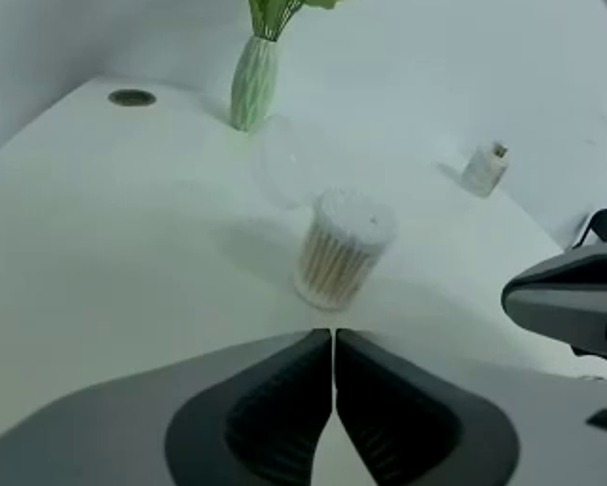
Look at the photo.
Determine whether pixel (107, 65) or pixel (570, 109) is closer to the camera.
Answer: Looks like pixel (107, 65).
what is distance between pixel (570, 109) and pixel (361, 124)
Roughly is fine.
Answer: Approximately 71 centimeters.
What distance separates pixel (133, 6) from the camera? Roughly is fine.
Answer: 32 centimeters from the camera.
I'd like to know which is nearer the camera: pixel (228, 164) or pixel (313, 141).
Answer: Pixel (228, 164).
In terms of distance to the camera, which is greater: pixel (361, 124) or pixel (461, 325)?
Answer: Pixel (361, 124) is deeper.
